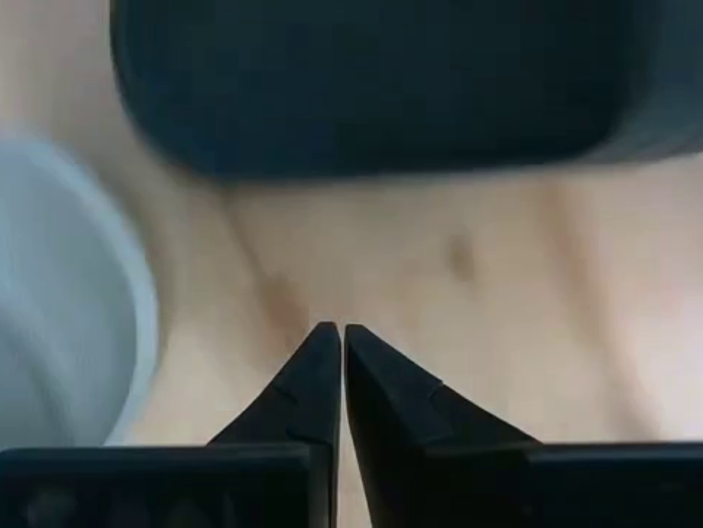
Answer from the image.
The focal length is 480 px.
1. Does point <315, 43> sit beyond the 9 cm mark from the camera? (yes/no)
yes
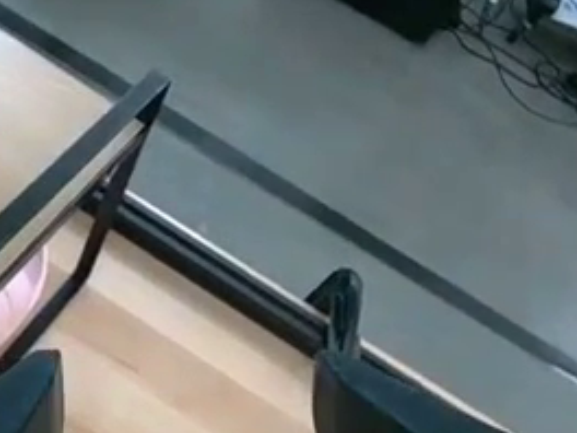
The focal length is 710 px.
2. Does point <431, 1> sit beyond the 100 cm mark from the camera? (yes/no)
yes
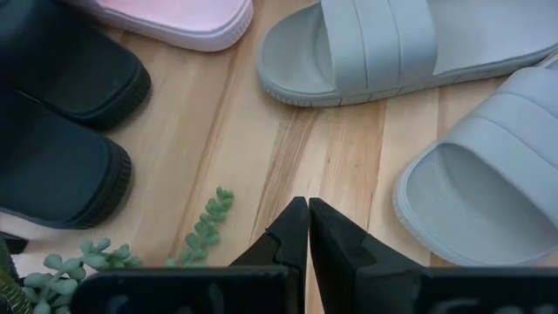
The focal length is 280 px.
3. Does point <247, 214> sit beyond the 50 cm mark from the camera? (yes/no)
no
